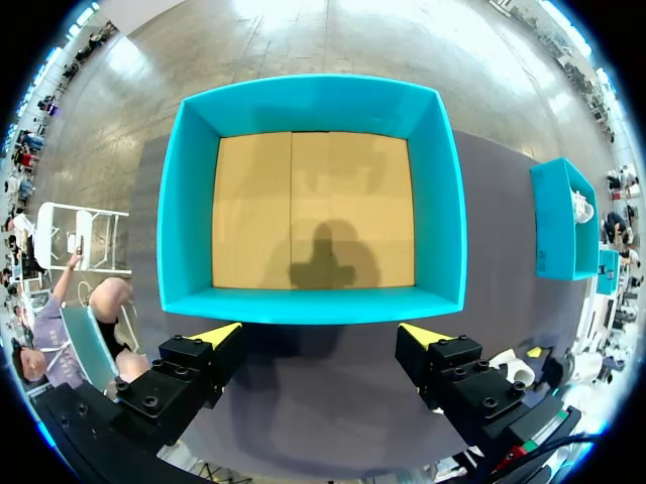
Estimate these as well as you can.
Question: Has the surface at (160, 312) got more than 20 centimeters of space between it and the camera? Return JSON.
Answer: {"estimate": true}

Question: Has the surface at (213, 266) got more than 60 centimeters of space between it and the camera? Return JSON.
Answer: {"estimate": false}

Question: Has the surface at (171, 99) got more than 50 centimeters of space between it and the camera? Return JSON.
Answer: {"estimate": true}

